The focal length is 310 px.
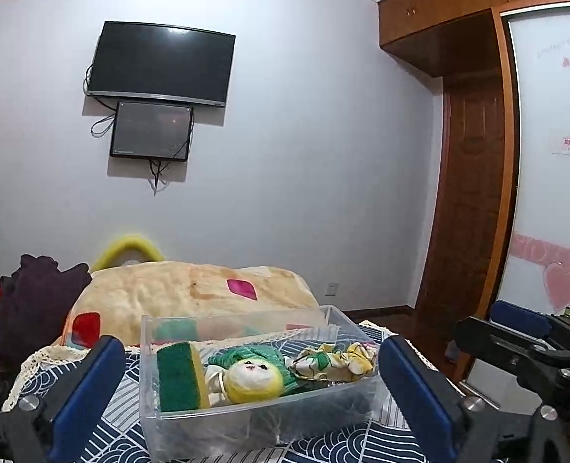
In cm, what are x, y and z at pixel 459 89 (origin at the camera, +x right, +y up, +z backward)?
(143.9, 116.0, -201.7)

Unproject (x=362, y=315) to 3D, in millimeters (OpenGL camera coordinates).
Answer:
(607, -632, -2247)

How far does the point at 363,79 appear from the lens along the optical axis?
1.894 metres

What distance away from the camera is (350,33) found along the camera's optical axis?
179.2cm

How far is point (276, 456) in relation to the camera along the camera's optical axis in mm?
231

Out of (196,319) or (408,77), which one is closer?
(196,319)

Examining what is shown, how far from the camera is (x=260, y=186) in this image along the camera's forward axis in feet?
5.641

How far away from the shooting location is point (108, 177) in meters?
1.360

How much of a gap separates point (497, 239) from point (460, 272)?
3.033ft

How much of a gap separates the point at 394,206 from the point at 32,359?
2261 millimetres

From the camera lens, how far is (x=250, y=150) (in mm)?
1655

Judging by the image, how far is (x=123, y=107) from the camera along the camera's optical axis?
126.5 centimetres

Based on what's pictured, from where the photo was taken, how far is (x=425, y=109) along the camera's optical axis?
7.211 ft

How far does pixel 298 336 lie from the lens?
0.456 meters

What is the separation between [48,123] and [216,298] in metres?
1.319

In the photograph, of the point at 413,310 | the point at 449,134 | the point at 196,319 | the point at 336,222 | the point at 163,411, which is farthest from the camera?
the point at 413,310

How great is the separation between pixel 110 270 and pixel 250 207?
0.992 m

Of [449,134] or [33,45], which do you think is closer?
[33,45]

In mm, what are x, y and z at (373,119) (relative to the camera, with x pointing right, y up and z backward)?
(622, 774, -1974)

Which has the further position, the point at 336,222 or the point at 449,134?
the point at 449,134

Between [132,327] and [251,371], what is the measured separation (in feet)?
1.629

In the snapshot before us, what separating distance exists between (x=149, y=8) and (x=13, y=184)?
1.209 metres

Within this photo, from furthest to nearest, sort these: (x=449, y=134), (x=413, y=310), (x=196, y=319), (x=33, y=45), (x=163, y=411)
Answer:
(x=413, y=310)
(x=449, y=134)
(x=33, y=45)
(x=196, y=319)
(x=163, y=411)
